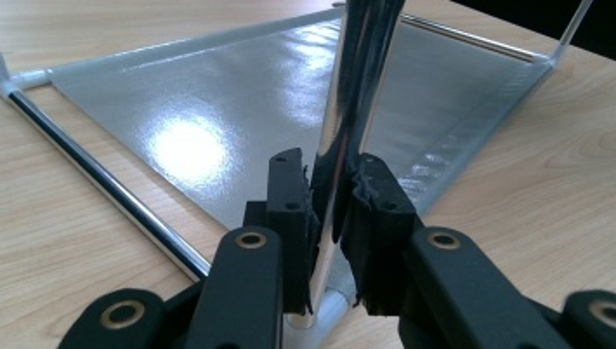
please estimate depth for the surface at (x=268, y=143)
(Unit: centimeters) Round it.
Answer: The surface at (x=268, y=143) appears at a camera distance of 25 centimeters.
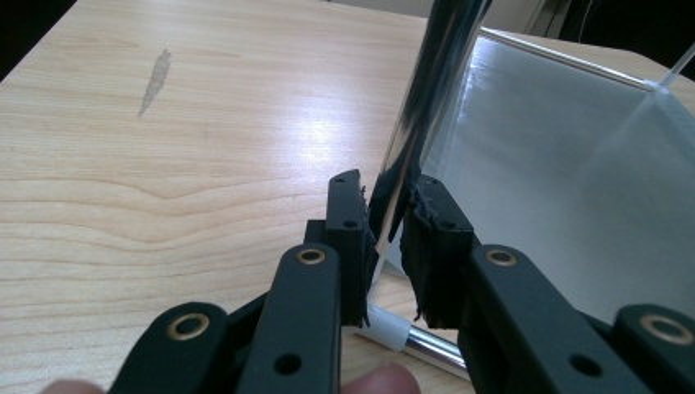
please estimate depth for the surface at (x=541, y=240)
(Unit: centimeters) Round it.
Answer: The surface at (x=541, y=240) appears at a camera distance of 19 centimeters.
